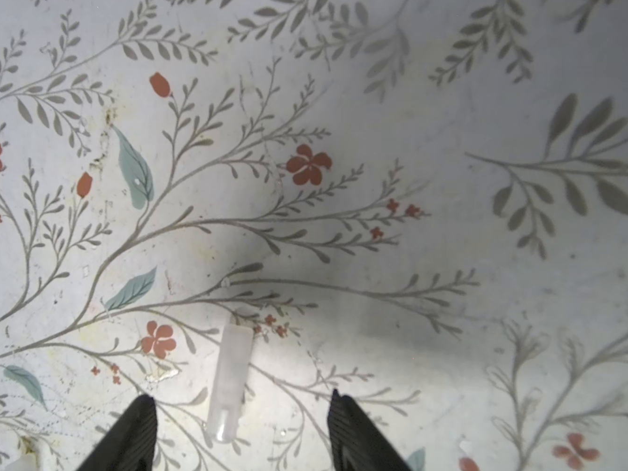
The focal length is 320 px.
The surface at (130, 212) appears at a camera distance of 0.117 m.
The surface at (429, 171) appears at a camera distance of 0.118 m.
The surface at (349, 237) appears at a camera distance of 0.120 m.
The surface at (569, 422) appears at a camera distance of 0.127 m.
